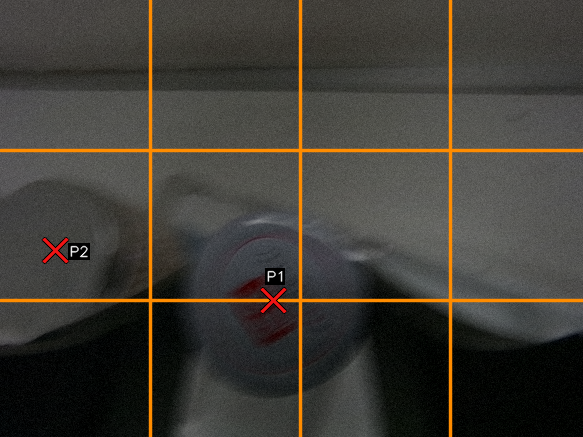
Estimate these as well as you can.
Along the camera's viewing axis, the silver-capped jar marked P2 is 12.9 cm out.
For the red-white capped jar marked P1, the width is 5.9 cm.
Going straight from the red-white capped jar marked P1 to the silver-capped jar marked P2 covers 8.2 cm.
